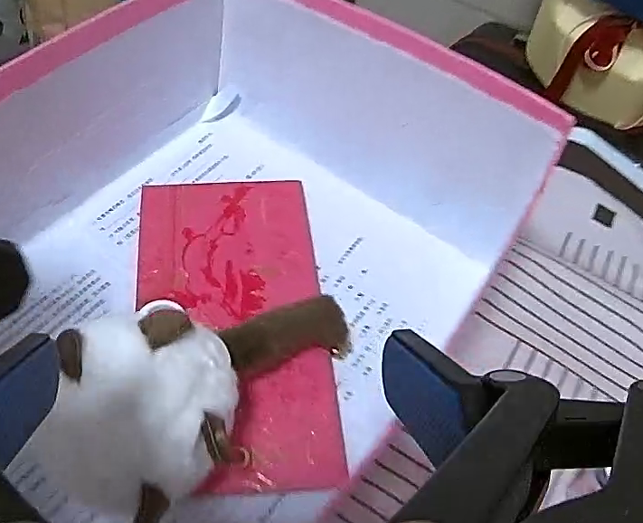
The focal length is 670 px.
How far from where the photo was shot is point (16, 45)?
1.169 meters

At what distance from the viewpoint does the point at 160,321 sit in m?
0.239

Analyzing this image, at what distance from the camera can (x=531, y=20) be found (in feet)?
3.006

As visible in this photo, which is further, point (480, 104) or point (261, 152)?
point (261, 152)

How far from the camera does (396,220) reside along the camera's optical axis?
0.381m

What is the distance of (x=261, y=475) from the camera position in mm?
272

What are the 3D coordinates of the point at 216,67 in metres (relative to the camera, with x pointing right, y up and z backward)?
(-0.062, 0.117, -0.394)

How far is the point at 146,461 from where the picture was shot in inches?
8.58

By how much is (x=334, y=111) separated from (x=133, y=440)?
21.9 centimetres

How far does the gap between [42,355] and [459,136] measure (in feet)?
0.817

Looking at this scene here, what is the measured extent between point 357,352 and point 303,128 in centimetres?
14.0

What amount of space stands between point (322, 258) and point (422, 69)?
11.1 centimetres

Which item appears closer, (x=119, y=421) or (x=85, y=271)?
(x=119, y=421)

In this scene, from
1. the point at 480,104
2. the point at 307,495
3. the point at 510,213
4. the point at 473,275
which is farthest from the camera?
the point at 473,275

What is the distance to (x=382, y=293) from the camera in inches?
13.75

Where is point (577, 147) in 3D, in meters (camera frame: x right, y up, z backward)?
(0.194, 0.081, -0.476)

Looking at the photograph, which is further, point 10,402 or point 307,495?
point 307,495

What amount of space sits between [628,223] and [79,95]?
0.361 metres

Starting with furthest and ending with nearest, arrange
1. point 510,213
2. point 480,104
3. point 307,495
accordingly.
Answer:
point 510,213 → point 480,104 → point 307,495

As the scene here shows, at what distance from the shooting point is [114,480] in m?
0.217

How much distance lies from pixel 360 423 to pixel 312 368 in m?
0.033

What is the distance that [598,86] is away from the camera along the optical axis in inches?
27.90

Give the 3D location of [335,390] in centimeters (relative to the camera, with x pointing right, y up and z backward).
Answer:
(0.7, -5.8, -30.3)
